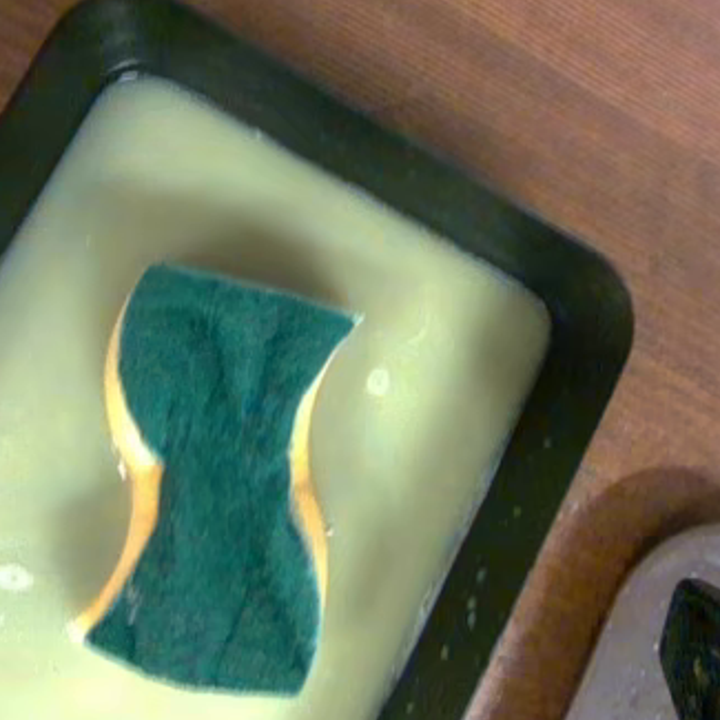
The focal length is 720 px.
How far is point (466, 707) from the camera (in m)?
0.20
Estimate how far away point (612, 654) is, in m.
0.25
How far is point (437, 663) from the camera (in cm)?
22.3
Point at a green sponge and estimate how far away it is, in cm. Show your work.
Location: (207, 610)
Edge pixels: (192, 685), (237, 284)
Apparent size = √((237 − 192)² + (685 − 284)²) = 404 px
Actual size ≈ 11.3 cm
Distance = focal length × actual size / apparent size = 720 × 11.3 / 404 = 20.1 cm
